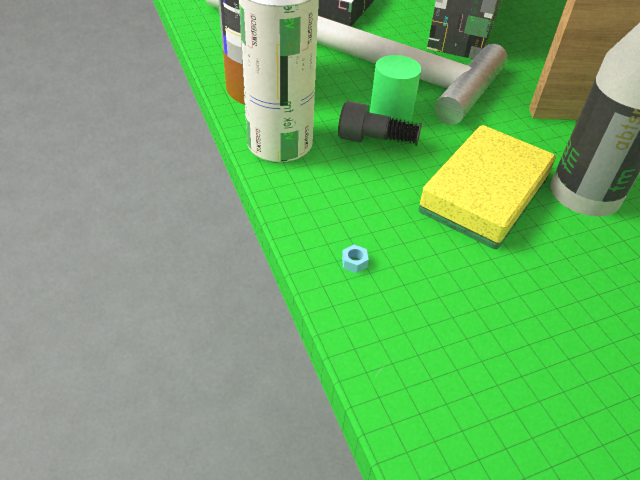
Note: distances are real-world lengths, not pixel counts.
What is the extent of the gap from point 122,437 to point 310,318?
32.87 inches

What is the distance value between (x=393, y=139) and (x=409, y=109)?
38 millimetres

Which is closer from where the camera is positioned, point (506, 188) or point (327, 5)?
point (506, 188)

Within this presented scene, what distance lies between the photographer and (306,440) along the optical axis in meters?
1.072

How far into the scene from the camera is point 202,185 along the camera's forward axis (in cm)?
153.1

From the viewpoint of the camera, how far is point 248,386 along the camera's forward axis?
1.141m

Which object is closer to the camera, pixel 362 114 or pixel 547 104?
pixel 362 114

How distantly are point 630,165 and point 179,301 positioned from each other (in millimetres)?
1025

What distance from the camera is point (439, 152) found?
48.6 cm

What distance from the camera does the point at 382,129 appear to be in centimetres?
47.1

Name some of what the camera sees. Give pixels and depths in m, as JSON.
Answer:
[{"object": "hammer", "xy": [432, 65], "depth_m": 0.539}, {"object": "bolt", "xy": [374, 125], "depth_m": 0.472}]

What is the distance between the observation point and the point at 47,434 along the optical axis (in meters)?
1.059

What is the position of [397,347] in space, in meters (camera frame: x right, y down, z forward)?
(0.046, 0.064, 0.354)

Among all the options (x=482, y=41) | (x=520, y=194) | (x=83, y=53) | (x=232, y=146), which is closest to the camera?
(x=520, y=194)

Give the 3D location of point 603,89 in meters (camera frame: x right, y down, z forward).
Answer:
(0.185, -0.098, 0.385)

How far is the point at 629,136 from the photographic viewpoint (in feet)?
1.275

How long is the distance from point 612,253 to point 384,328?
0.180 m

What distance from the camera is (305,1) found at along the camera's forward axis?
1.234 feet
